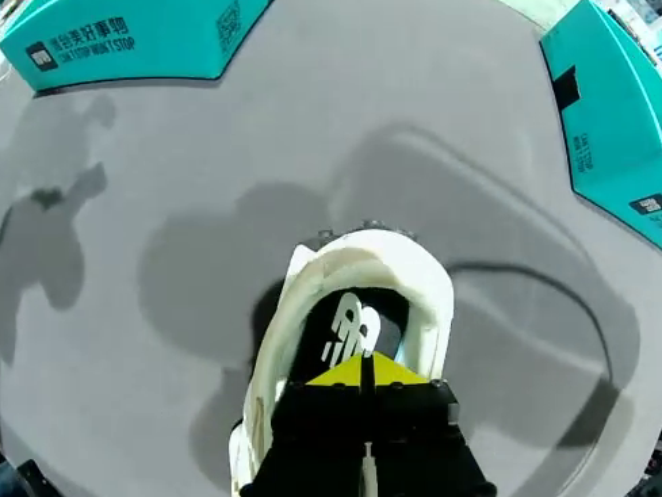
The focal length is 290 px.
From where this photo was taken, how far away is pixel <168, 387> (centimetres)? 18.3 cm
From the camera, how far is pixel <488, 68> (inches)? 10.1 in
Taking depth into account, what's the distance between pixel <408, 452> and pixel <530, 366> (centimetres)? 23.6 cm
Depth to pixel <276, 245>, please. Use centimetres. 20.7 cm
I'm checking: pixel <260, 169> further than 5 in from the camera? yes
